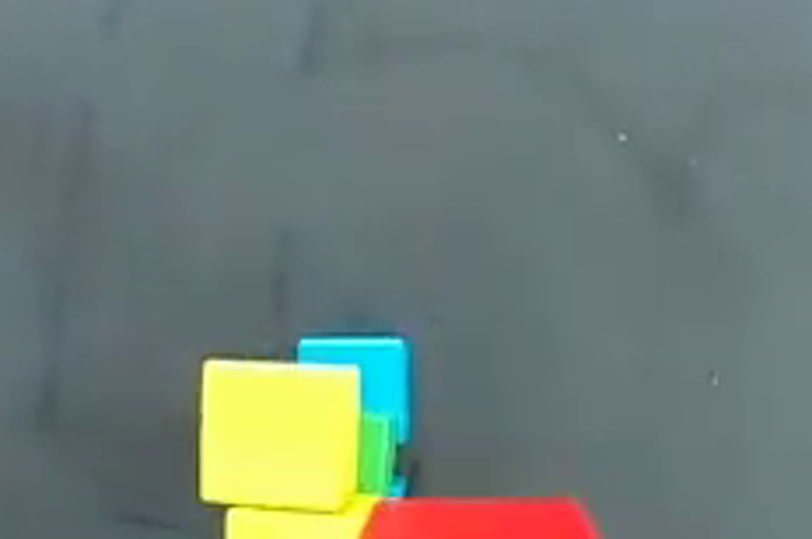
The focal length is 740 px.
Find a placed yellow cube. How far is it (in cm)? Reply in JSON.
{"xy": [281, 428], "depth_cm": 14.8}
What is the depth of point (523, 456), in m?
0.235
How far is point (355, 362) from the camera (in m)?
0.207
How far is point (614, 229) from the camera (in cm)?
24.6
